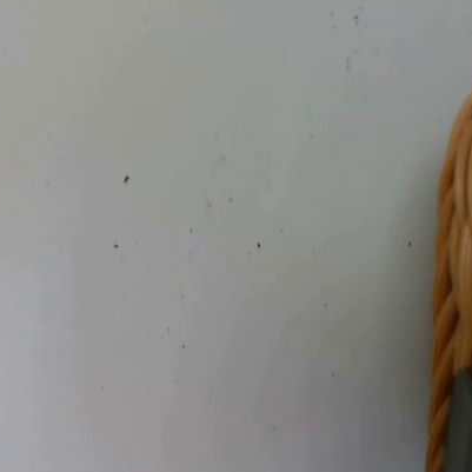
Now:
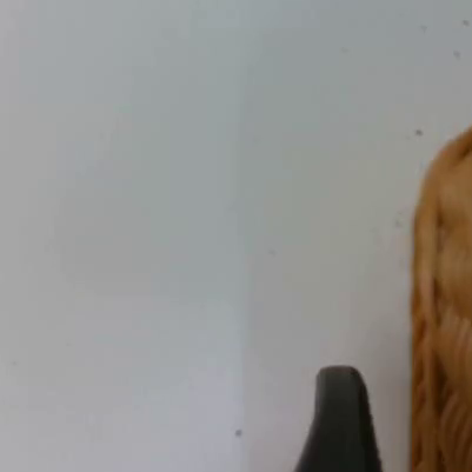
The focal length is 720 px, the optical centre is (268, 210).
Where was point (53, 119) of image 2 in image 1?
out of view
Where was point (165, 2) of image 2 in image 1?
out of view
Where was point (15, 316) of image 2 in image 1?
out of view
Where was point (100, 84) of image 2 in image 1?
out of view
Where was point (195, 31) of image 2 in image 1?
out of view
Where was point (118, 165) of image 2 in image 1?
out of view
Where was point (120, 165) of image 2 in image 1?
out of view
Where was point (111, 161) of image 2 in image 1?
out of view
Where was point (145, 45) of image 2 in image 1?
out of view
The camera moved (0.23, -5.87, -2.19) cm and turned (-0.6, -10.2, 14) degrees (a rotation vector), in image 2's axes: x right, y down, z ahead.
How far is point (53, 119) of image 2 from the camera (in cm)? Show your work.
In image 1: out of view, so can't triangulate
Depth by eye ≈ 15.7 cm
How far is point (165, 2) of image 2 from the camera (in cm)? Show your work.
In image 1: out of view, so can't triangulate
Depth by eye ≈ 16.7 cm
